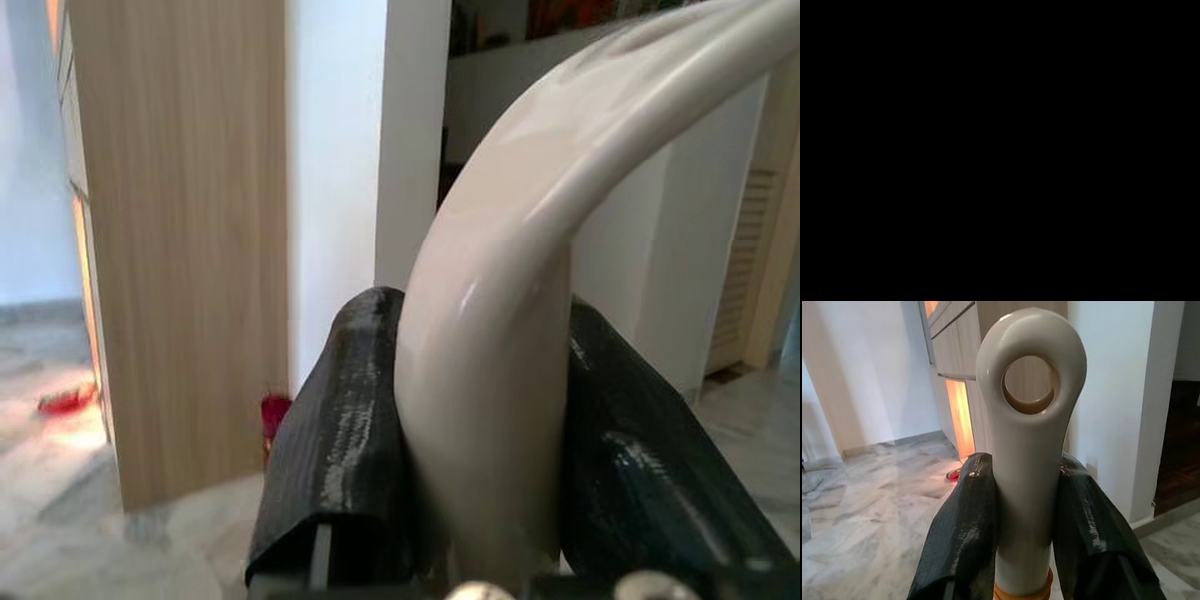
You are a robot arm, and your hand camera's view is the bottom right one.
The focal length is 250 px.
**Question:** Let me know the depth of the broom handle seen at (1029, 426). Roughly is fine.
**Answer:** The depth at the broom handle seen at (1029, 426) is 6 cm.

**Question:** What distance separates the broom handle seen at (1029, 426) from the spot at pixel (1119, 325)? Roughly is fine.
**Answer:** The distance separating the broom handle seen at (1029, 426) and the spot at pixel (1119, 325) is roughly 106 cm.

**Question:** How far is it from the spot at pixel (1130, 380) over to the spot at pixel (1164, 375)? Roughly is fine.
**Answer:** As the crow flies, the spot at pixel (1130, 380) to the spot at pixel (1164, 375) is 11 cm.

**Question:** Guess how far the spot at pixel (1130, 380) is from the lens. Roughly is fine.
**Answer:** The depth of the spot at pixel (1130, 380) is 94 cm.

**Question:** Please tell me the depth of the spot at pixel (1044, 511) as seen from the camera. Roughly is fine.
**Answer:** The depth at the spot at pixel (1044, 511) is 8 cm.

